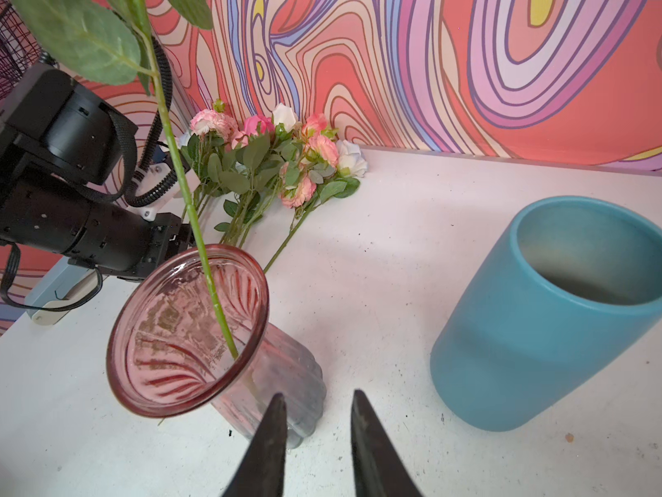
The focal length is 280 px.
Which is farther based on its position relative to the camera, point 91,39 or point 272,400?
point 91,39

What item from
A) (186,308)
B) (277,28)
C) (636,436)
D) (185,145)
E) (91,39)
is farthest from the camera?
(185,145)

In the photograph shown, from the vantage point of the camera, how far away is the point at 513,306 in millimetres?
159

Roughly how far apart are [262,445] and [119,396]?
0.120m

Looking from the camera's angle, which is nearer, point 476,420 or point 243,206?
point 476,420

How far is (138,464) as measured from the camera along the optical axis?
30.9 cm

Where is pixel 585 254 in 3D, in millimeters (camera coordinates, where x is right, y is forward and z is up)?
(156, 181, -3)

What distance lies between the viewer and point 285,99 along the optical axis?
2.063 ft

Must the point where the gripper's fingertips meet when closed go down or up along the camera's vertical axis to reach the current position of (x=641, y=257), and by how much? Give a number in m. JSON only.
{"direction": "up", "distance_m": 0.046}

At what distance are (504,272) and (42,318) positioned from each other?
2.049ft

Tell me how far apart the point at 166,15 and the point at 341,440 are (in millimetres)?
805

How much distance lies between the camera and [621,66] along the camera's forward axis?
1.329ft

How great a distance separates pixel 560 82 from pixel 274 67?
508 mm

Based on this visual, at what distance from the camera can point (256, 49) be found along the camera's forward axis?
0.574 metres

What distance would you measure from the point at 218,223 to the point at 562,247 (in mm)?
506

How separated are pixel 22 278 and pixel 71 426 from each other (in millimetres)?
334

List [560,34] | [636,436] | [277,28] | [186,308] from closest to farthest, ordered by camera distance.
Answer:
[186,308]
[636,436]
[560,34]
[277,28]

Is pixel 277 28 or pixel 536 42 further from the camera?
pixel 277 28

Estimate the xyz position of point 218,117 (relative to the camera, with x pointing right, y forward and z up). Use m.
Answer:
(-0.240, 0.576, 0.258)

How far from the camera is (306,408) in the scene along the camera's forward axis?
0.265 m

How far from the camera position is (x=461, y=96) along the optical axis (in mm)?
504

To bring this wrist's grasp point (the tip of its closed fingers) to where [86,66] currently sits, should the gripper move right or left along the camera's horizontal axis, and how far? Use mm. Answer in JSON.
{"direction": "left", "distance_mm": 119}

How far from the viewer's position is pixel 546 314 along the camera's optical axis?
145 mm

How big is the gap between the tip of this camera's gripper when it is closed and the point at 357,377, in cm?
25.7

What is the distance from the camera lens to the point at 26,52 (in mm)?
415

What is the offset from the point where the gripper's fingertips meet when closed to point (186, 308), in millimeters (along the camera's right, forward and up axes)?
(-98, 95, 11)

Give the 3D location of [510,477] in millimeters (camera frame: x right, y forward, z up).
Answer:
(164, 266, -196)
